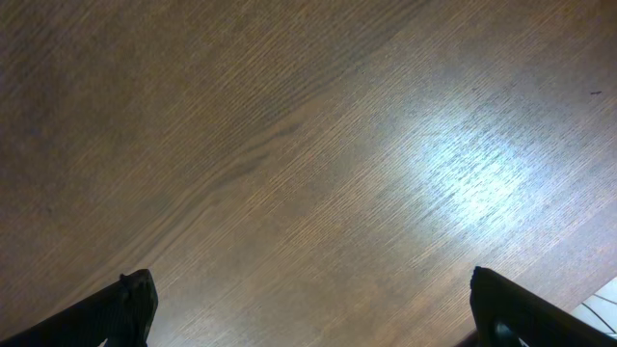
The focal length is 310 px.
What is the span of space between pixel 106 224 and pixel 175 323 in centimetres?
12.0

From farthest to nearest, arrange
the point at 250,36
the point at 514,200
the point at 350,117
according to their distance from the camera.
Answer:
the point at 514,200, the point at 350,117, the point at 250,36

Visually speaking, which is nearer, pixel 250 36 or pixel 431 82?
pixel 250 36

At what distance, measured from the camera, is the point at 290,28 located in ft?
0.829

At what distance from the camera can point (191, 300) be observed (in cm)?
30.4

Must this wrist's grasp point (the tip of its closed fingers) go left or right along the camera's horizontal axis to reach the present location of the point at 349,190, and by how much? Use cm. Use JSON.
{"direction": "right", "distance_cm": 4.1}

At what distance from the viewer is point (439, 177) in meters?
0.301

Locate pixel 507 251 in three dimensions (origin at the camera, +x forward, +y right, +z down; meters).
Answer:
(0.333, 0.217, 0.085)

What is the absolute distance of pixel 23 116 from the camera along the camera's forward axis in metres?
0.246

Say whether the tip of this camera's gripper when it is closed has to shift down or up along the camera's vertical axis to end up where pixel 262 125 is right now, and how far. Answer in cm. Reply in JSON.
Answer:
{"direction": "up", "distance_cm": 7.5}

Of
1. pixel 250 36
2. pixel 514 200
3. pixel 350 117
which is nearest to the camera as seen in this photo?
pixel 250 36

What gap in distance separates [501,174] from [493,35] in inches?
5.19

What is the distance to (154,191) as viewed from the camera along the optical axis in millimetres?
273

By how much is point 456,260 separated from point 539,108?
17.0 centimetres

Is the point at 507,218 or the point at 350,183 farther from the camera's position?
the point at 507,218

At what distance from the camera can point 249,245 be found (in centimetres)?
29.7

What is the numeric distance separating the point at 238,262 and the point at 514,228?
0.287 m

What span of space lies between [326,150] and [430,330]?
9.48 inches

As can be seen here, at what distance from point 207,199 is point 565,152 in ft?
1.155

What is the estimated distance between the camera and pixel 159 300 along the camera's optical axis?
30.0 cm

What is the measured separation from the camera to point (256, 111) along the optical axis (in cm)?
26.6

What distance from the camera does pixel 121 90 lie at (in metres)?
0.250

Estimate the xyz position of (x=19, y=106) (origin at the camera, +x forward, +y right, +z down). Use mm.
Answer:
(244, -225, -52)

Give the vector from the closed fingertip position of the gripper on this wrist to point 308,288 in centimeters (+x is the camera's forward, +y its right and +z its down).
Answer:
(22.2, 0.3, 8.3)

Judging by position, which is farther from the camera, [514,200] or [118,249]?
[514,200]

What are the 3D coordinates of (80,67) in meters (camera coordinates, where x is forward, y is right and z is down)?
(0.242, -0.176, -0.081)

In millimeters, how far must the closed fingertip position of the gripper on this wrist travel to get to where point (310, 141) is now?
194
